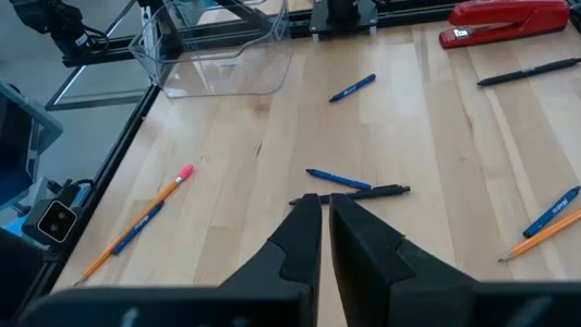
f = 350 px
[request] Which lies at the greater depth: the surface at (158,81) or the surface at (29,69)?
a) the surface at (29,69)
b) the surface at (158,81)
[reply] a
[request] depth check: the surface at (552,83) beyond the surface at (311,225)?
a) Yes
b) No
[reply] a
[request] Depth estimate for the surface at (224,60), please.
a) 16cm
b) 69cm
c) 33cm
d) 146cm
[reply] b
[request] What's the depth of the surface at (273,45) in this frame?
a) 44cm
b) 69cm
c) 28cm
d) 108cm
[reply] b
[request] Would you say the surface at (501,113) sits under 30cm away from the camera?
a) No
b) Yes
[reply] a
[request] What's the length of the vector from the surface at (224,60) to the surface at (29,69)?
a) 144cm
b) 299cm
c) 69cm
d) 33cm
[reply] b
